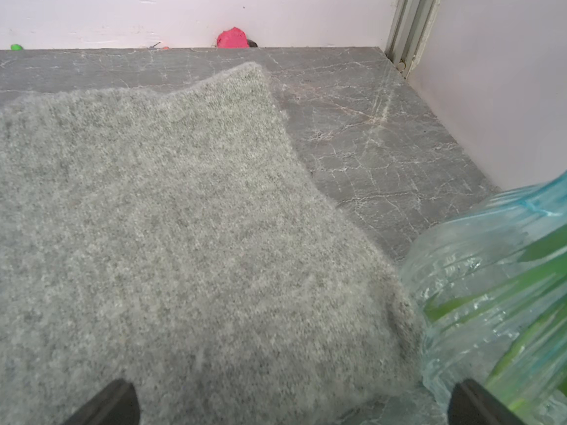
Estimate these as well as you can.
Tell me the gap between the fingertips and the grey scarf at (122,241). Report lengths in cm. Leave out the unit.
10.6
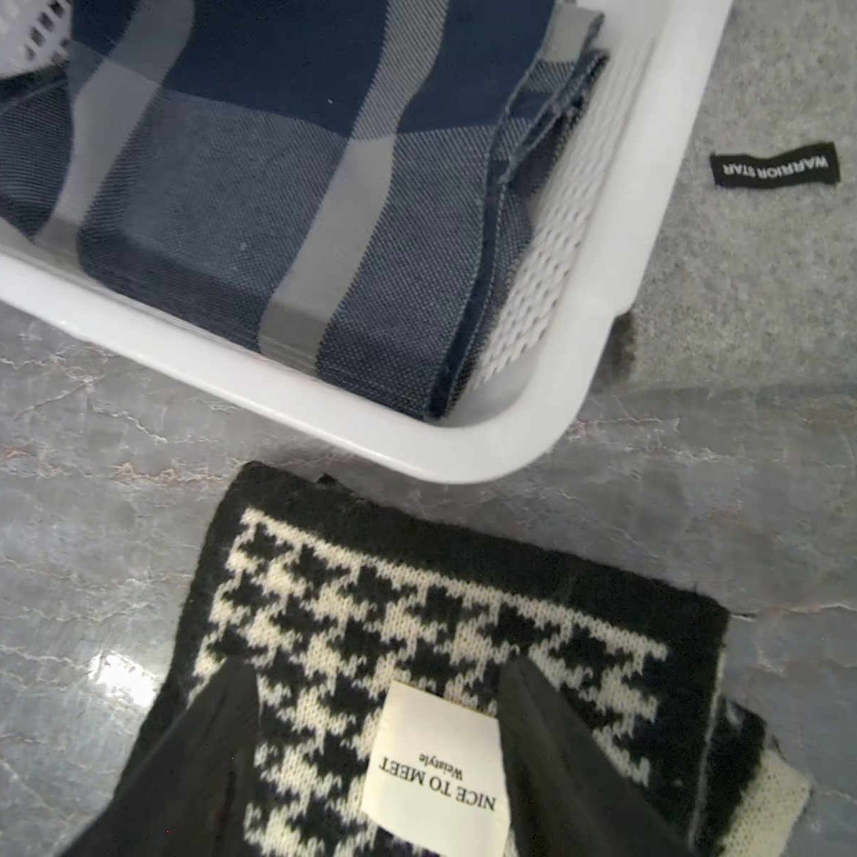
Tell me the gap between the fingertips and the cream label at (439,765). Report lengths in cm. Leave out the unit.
9.4
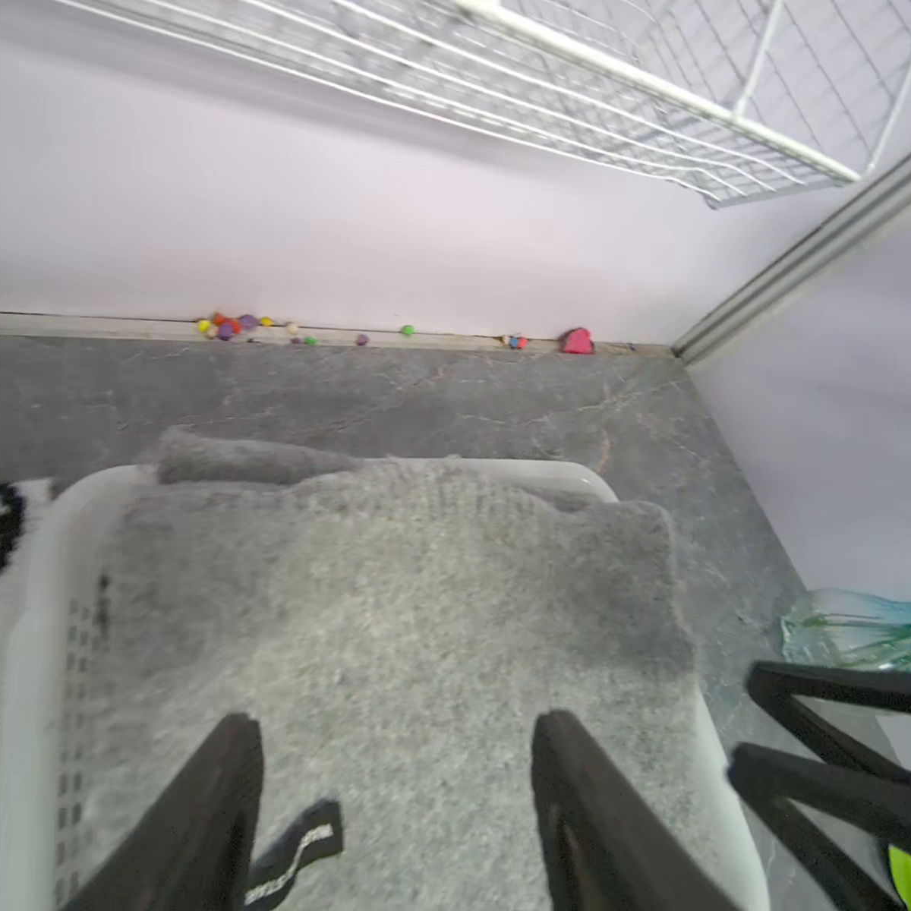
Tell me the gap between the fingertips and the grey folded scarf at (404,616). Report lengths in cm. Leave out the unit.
14.4
